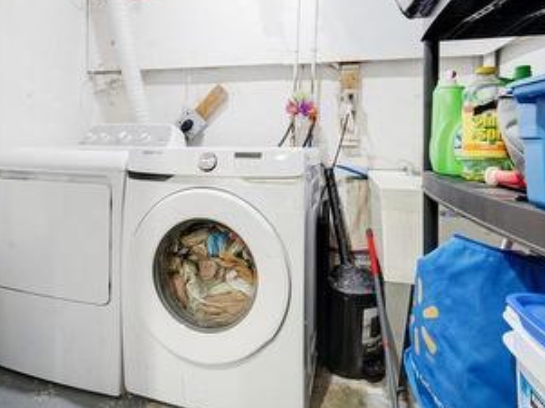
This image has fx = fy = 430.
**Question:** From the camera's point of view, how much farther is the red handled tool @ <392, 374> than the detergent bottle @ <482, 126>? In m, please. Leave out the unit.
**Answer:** 0.34

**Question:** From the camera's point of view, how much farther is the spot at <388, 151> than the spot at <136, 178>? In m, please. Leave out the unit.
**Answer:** 0.58

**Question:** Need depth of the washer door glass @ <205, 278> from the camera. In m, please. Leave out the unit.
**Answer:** 1.62

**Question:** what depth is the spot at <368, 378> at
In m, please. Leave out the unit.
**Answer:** 1.73

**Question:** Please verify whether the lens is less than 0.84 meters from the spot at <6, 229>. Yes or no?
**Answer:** No.

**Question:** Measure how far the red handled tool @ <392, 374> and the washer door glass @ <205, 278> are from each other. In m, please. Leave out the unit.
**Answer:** 0.69

